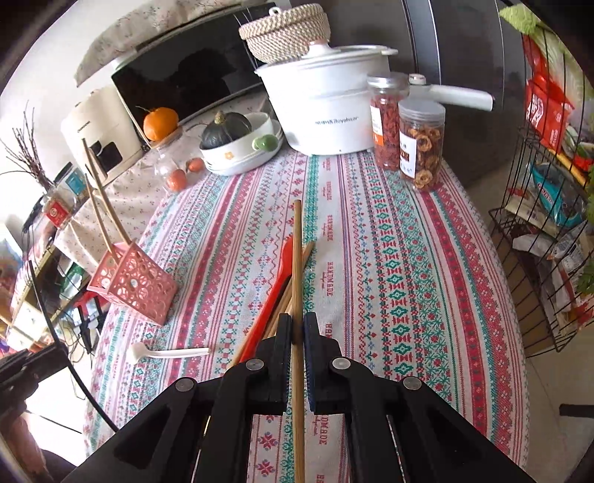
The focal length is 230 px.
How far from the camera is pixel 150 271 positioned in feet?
0.81

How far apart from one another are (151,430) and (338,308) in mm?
190

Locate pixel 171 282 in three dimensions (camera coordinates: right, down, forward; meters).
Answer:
(-0.174, 0.028, 0.278)

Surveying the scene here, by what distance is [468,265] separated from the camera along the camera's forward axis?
0.634ft

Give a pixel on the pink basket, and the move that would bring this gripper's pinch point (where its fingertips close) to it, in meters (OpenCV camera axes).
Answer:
(136, 282), offset (-0.194, -0.011, 0.092)

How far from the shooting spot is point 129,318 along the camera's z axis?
28.1 centimetres

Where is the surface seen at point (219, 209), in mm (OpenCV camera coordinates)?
(-133, -86, 362)

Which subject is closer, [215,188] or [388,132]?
[388,132]

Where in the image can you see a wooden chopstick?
[297, 260]

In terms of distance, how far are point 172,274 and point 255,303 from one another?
157mm

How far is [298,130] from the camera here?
333 mm

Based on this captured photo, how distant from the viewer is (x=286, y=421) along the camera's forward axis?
0.16 meters

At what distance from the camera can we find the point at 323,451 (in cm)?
13.9

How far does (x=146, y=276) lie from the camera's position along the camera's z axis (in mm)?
237

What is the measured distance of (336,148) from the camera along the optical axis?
335mm

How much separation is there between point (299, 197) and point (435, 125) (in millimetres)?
211

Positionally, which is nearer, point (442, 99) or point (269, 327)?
point (269, 327)

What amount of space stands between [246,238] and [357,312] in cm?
17.7

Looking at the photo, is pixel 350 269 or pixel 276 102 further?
pixel 276 102
